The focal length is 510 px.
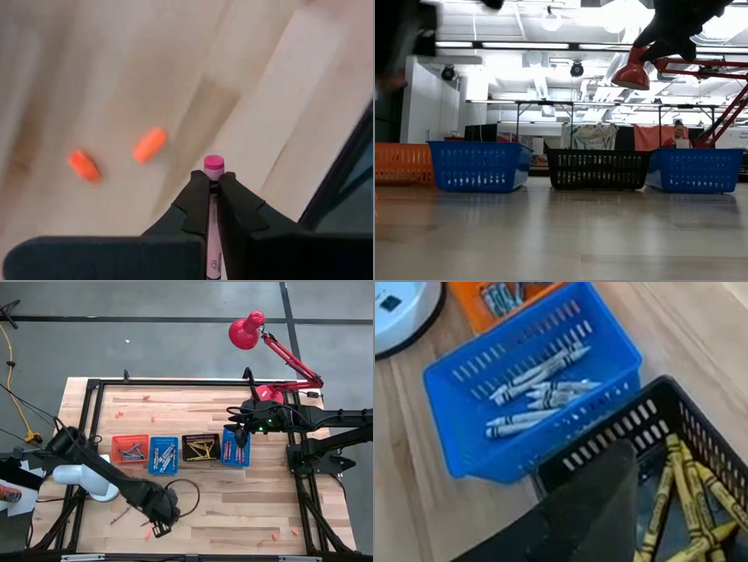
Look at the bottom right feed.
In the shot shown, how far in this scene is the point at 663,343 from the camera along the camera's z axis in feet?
1.379

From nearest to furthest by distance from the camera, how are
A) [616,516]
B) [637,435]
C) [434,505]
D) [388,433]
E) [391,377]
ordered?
[616,516]
[637,435]
[434,505]
[388,433]
[391,377]

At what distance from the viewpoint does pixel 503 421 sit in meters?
0.439

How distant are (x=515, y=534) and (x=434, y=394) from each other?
35.9 cm

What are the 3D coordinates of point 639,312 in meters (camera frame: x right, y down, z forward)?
(0.071, -0.099, 0.448)

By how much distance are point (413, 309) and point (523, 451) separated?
0.242 m

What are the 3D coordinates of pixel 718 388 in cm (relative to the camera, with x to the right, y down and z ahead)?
(12.2, -2.6, 37.7)

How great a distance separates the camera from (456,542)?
413 mm

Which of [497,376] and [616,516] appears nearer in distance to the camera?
[616,516]

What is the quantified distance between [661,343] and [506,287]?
0.183 meters

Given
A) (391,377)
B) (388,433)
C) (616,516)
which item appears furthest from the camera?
(391,377)

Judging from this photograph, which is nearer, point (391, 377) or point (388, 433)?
point (388, 433)

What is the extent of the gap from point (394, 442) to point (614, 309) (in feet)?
0.753

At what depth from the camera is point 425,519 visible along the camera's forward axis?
436 millimetres

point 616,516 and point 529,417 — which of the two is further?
point 529,417

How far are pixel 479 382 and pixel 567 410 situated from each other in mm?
123

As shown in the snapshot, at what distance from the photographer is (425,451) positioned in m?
0.472

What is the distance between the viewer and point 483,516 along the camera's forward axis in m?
0.414

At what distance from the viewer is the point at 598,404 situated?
36.5 centimetres

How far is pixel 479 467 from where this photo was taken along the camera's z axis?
0.369m

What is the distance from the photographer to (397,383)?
20.90 inches

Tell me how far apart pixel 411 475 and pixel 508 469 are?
0.115m

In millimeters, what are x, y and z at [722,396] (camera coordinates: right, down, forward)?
(123, -19, 372)
